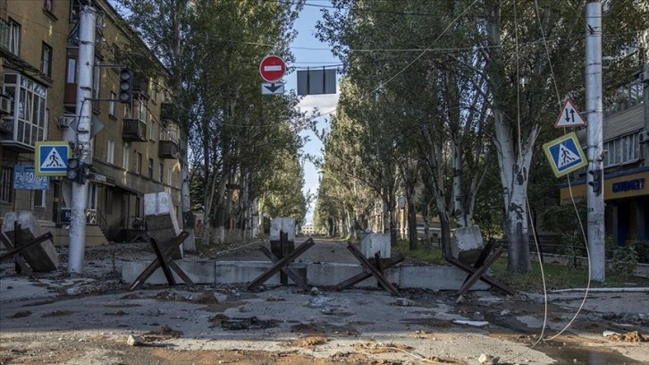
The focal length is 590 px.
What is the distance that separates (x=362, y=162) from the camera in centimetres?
4041

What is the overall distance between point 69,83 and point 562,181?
1136 inches

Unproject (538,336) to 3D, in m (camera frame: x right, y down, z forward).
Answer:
(3.01, 2.17, 8.25)

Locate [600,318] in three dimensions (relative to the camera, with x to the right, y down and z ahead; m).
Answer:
(4.81, 2.36, 10.23)

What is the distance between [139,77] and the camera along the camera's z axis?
92.2 ft

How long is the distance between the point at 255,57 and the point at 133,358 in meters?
23.7

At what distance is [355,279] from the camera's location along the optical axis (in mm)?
12977

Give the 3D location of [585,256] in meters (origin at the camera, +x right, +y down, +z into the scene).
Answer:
(9.24, 2.62, 20.81)

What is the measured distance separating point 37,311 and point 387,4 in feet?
52.8

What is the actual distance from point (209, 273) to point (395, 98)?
574 inches

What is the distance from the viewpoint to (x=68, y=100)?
96.8 ft

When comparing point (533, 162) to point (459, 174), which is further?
point (533, 162)

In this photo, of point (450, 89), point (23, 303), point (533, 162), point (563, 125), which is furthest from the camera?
point (533, 162)

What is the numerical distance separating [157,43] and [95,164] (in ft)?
29.8

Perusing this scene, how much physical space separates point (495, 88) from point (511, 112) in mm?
889

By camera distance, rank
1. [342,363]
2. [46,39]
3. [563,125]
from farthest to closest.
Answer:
[46,39] > [563,125] > [342,363]

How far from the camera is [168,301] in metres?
11.2

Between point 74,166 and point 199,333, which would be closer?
point 199,333

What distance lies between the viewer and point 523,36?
1744 centimetres

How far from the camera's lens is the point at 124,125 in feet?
123

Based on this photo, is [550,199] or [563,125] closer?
[563,125]

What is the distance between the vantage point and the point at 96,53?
30.8m

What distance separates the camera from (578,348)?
7.51 meters
